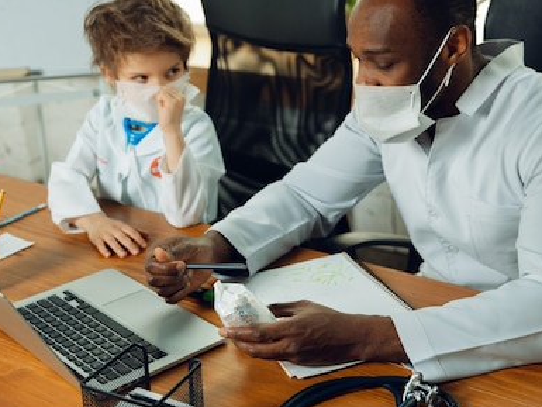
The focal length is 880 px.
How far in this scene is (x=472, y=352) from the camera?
114cm

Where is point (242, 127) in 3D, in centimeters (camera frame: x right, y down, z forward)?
(-7, -19, 220)

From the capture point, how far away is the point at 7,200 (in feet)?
5.89

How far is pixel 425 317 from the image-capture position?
3.85 feet

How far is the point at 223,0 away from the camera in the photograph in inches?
83.0

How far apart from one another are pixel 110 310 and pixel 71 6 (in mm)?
1925

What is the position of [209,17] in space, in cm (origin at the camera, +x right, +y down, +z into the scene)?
(-15, -46, 217)

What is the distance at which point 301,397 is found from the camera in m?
1.07

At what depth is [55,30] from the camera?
9.89 feet

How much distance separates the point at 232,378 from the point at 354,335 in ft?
0.55

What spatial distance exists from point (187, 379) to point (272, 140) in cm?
117

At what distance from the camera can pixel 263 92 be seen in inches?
84.2

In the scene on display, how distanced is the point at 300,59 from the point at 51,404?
45.3 inches

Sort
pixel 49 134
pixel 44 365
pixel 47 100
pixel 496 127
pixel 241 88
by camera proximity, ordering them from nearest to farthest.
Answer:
pixel 44 365 → pixel 496 127 → pixel 241 88 → pixel 47 100 → pixel 49 134

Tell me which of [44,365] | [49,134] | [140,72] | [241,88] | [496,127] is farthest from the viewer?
[49,134]

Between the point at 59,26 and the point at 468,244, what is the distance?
1.97 metres

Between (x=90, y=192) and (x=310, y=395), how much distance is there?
2.53 feet

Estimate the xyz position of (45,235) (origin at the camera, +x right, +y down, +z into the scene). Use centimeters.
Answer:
(-42, 6, 163)

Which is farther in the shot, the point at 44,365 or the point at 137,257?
the point at 137,257

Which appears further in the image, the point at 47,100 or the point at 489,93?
the point at 47,100

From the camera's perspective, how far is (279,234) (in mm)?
1522

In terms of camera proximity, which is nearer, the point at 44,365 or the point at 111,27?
the point at 44,365

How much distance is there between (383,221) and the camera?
10.2 feet
